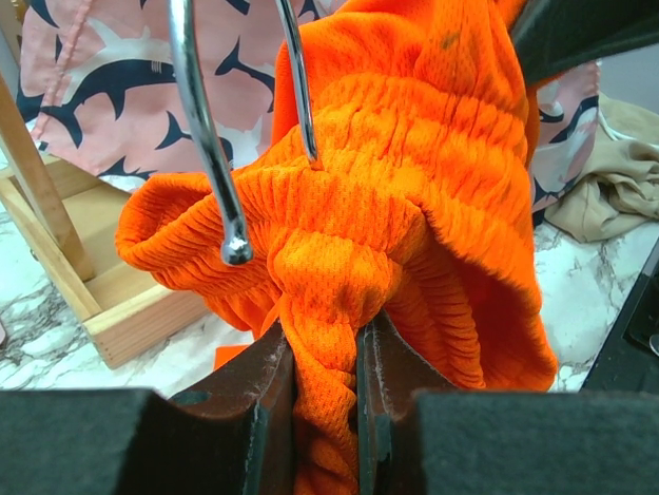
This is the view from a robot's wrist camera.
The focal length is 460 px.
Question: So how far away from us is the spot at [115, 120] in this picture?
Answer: 50.6 centimeters.

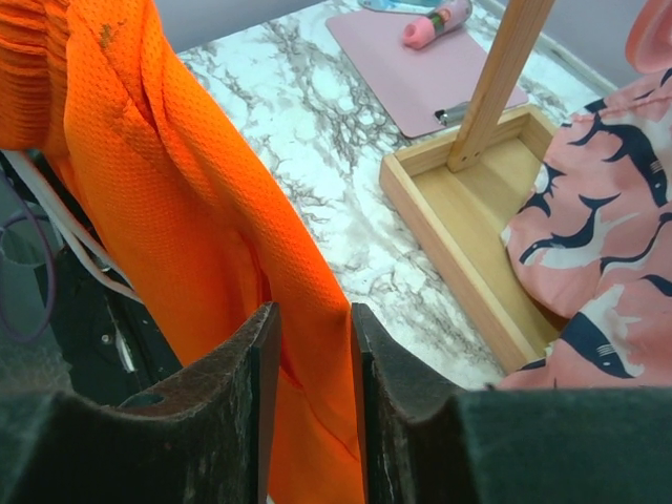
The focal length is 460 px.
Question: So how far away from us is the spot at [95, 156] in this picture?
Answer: 14.3 centimeters.

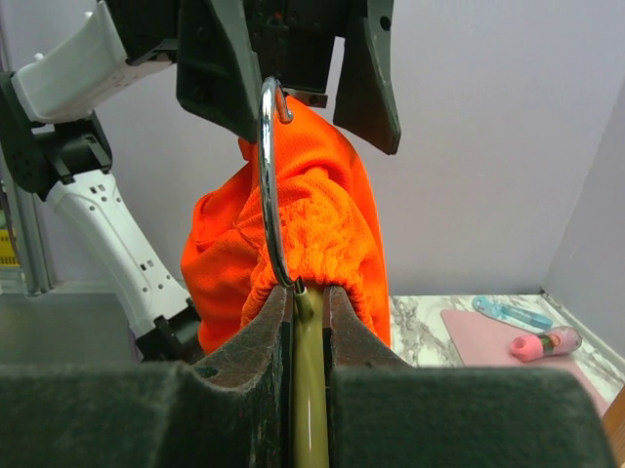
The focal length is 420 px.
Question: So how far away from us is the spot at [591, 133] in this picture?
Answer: 80.7 centimeters.

